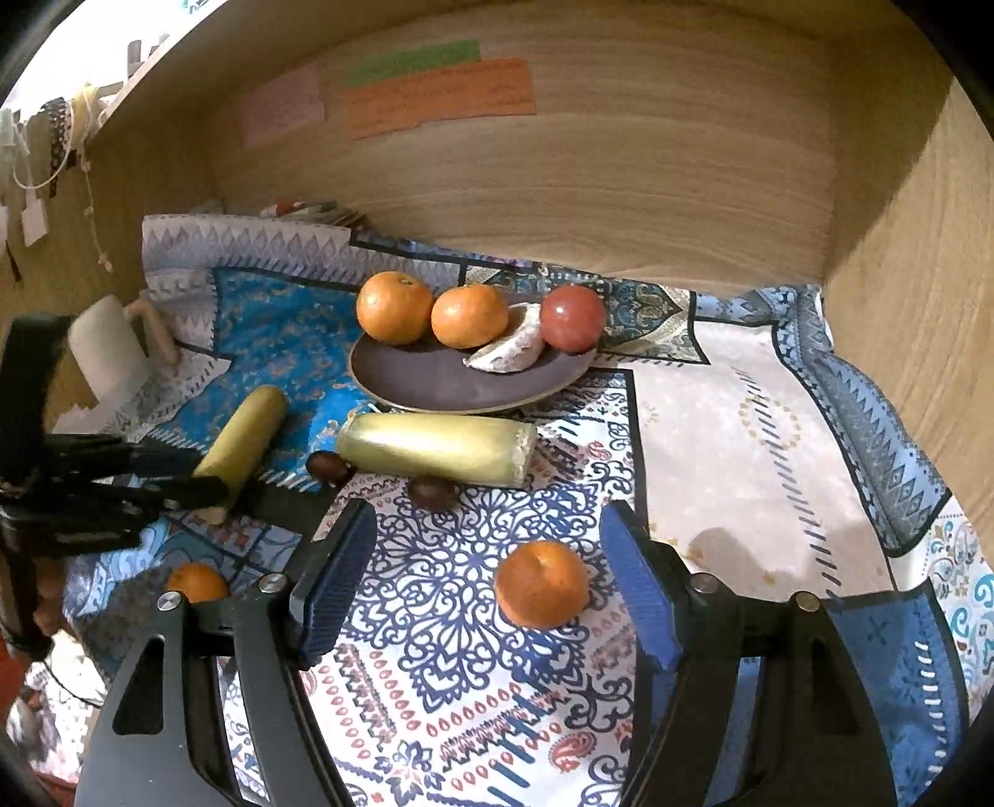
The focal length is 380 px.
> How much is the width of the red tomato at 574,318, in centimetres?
That'd be about 4.7 cm.
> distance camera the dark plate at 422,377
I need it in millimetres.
283 mm.
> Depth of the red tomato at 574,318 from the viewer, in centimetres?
Estimated at 25.5 cm.
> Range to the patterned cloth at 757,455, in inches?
It's about 7.8 in away.
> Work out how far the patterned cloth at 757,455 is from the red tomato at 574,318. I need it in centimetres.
The distance is about 15.5 cm.
